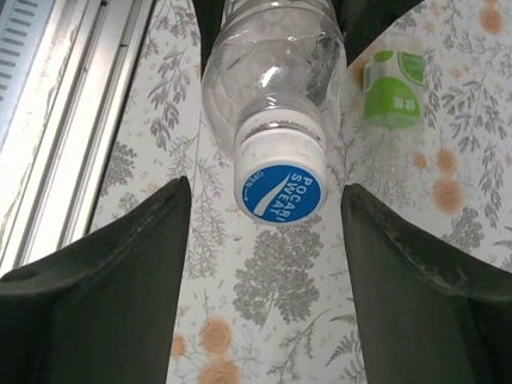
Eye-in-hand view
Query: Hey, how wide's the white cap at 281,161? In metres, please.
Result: 0.027
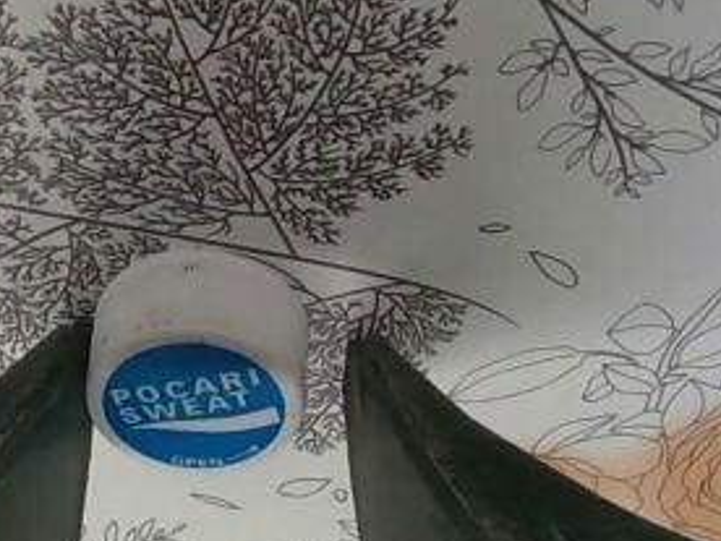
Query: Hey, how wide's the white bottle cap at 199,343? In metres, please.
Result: 0.028
